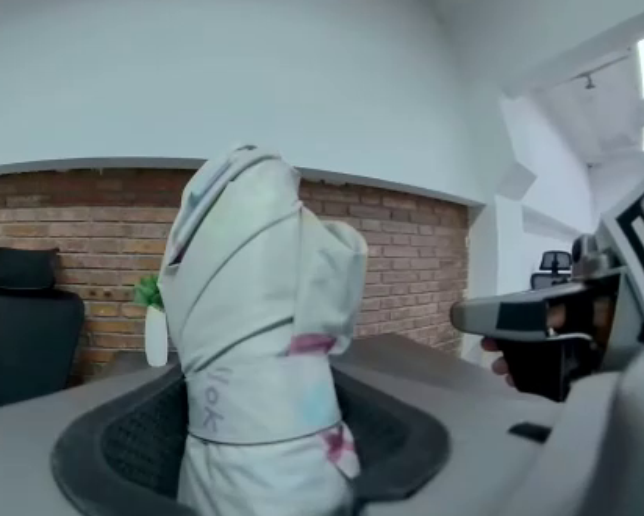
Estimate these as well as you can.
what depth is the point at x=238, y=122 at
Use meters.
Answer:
0.695
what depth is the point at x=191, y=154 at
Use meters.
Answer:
0.625
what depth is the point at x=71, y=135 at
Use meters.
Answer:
0.427
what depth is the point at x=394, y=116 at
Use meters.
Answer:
1.016
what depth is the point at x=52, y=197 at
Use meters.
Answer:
0.486
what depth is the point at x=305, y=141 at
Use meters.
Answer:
0.807
